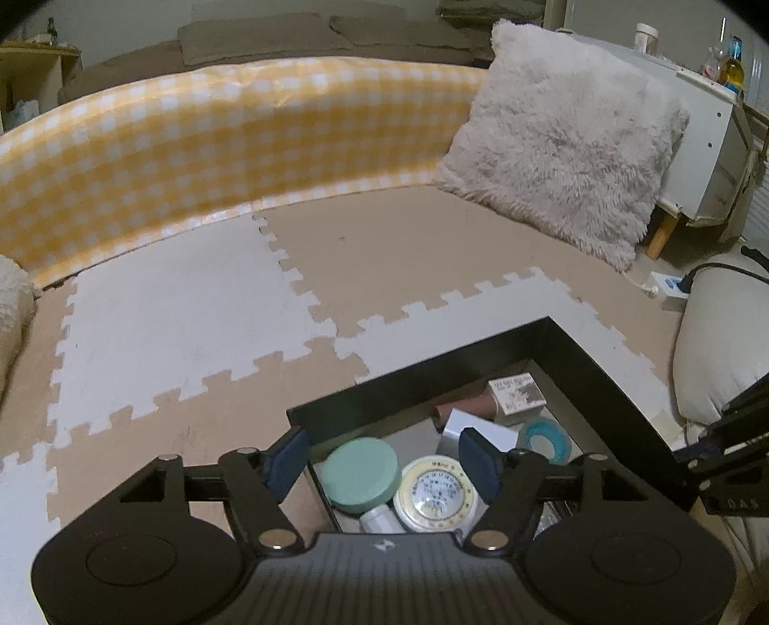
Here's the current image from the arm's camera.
> On the screen, to get to the yellow checked barrier, which vertical direction does the tin at pixel (361,474) need to take?
1. down
2. up
2.
> In the picture, would the tin at pixel (361,474) be moved right or left to get to the yellow checked barrier?
1. left
2. right
1.
> Which way does the tin at pixel (361,474) need to move relative to the camera to reach the yellow checked barrier, farther or closer?
1. farther
2. closer
1.
